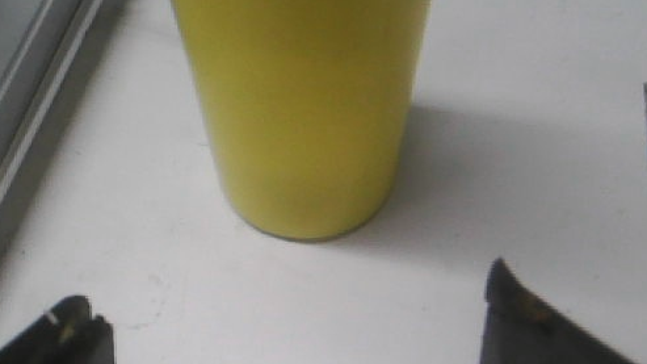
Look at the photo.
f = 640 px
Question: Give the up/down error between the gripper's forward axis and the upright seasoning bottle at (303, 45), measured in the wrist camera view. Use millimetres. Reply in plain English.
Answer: Should be 46 mm up.

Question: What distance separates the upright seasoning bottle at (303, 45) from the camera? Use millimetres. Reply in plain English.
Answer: Close to 136 mm.

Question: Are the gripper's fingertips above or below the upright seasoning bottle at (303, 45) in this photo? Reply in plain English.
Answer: The gripper's fingertips appear below the upright seasoning bottle at (303, 45) in the photo.

